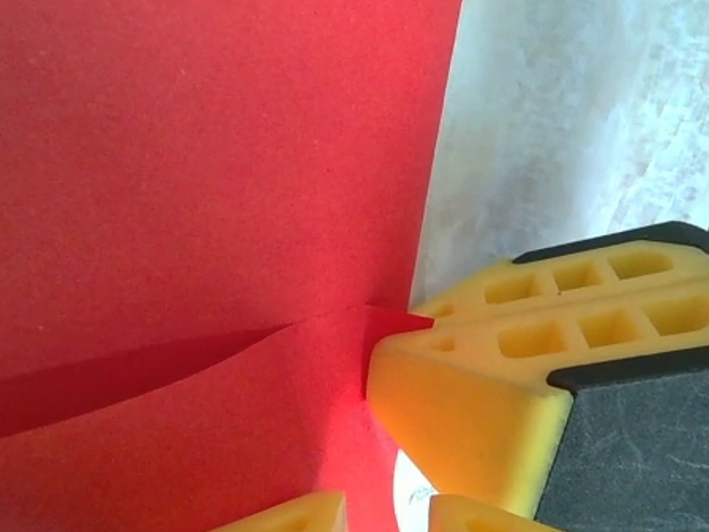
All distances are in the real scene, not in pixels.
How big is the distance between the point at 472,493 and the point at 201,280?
4.7 cm

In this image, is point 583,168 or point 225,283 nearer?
point 225,283

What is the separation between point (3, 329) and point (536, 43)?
0.119 metres

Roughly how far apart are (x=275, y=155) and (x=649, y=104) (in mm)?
188

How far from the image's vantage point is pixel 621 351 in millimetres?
85

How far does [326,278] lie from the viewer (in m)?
0.100

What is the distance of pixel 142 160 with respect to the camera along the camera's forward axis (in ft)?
0.228

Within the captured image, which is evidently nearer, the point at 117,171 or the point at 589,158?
the point at 117,171

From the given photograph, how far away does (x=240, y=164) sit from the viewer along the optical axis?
8.0 centimetres

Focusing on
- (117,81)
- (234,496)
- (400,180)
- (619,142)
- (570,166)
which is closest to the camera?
(117,81)

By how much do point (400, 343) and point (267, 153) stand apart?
0.038 m

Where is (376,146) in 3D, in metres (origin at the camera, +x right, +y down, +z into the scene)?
(0.004, -0.019, 0.101)

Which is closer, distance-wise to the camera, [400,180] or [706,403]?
[706,403]

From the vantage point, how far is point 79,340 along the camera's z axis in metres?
0.069

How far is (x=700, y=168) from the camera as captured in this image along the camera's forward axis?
34.4 cm

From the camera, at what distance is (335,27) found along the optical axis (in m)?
0.087

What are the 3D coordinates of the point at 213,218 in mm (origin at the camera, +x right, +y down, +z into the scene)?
(-17, -6, 79)

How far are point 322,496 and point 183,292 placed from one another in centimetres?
3.4

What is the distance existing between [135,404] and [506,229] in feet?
0.338

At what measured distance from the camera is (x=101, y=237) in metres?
0.068

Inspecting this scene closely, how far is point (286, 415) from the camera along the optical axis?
0.311 feet

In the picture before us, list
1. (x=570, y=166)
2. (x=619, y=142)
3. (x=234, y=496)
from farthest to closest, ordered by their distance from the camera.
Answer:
(x=619, y=142) → (x=570, y=166) → (x=234, y=496)

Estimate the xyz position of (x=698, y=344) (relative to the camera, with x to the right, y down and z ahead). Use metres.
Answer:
(0.047, 0.011, 0.082)
